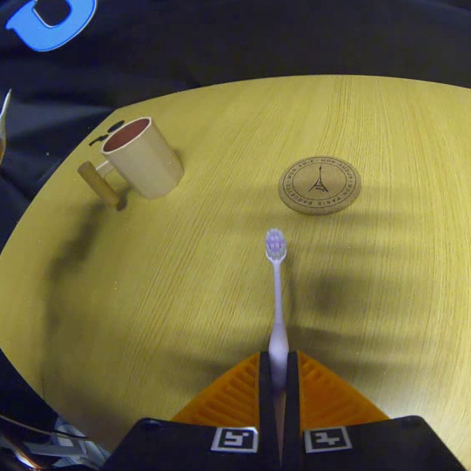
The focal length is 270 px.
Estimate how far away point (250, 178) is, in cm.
30.3
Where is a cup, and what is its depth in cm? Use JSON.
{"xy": [137, 151], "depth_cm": 26.1}
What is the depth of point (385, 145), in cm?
28.9
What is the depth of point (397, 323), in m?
0.183
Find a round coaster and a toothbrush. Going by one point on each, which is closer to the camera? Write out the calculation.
Round coaster: at (320, 179), depth: about 27.6 cm
Toothbrush: at (276, 240), depth: about 18.4 cm
Compare the depths: 18.4 < 27.6
Closer to the camera: toothbrush
